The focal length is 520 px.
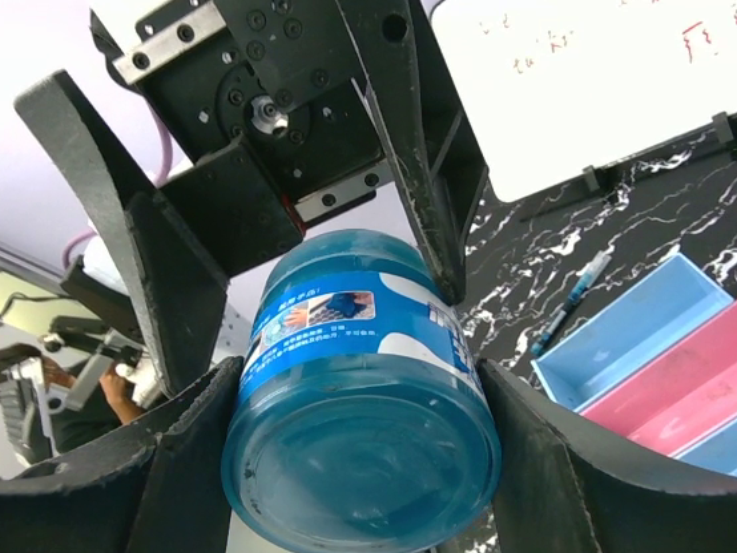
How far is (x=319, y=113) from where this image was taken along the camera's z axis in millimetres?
207

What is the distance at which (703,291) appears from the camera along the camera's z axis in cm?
48.6

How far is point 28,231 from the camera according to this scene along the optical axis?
0.88m

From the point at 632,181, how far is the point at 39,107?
2.059ft

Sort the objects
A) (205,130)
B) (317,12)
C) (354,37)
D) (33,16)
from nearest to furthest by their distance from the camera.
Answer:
(354,37) < (317,12) < (205,130) < (33,16)

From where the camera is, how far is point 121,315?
46.2 centimetres

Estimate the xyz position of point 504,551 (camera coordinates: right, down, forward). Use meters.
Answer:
(0.031, 0.061, 0.113)

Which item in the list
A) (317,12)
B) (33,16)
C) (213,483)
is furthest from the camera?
(33,16)

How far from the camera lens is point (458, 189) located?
18.2 centimetres

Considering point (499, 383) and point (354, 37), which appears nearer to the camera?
point (499, 383)

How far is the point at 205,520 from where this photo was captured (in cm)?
9.7

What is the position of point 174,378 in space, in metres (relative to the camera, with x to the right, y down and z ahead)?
(-0.062, 0.032, 0.165)

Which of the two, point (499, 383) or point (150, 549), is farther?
point (499, 383)

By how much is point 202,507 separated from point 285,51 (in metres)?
0.15

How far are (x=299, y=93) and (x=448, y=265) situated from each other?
91mm

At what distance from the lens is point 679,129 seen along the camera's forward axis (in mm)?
578

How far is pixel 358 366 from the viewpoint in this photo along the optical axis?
104mm

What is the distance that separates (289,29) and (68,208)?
0.83m

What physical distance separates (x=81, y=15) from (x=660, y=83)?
0.74 m

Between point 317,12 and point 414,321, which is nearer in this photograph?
point 414,321

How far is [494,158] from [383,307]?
66.5cm

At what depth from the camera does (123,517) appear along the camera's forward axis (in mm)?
66

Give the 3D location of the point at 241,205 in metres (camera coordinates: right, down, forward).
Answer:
(-0.051, -0.029, 0.212)
